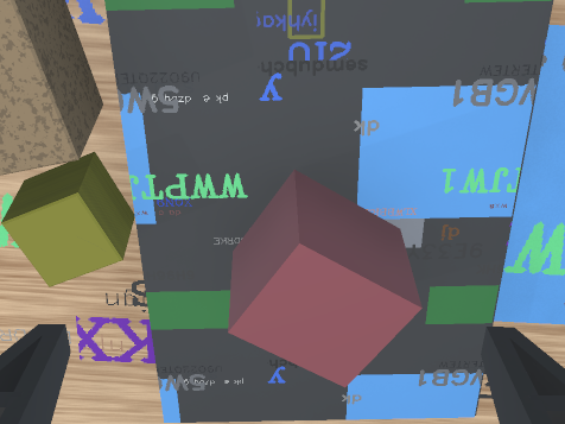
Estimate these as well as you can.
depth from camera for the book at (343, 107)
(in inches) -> Its depth is about 9.9 in.
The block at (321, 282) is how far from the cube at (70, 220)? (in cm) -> I get 8.8 cm.
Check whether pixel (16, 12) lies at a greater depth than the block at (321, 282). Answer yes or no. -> no
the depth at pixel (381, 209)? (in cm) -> It's roughly 27.4 cm from the lens.
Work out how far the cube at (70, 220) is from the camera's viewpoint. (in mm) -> Roughly 250 mm.
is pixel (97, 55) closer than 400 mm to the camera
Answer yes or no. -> yes
